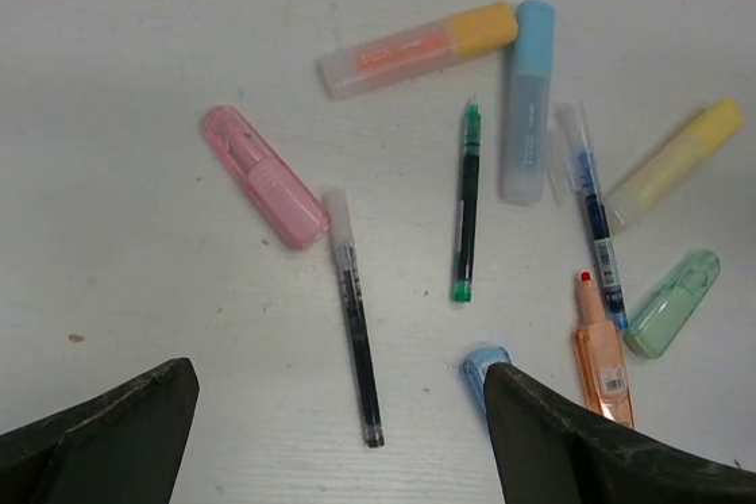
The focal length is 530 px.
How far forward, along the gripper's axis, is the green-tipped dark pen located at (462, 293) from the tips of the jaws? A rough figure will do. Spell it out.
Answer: Five inches
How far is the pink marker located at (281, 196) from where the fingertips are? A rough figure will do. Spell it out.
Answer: Six inches
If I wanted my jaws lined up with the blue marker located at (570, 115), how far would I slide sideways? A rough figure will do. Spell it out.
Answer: Right by five inches
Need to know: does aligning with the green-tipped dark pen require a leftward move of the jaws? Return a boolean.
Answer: False
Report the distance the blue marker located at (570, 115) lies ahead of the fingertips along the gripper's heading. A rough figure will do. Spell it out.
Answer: Nine inches
